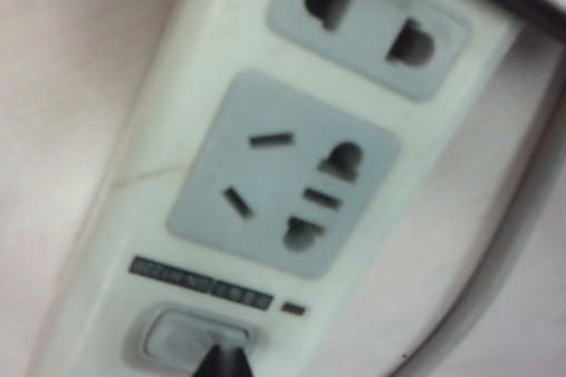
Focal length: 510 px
Question: With respect to the TCP, which is closer, the grey button or the power strip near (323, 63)?
Answer: The grey button

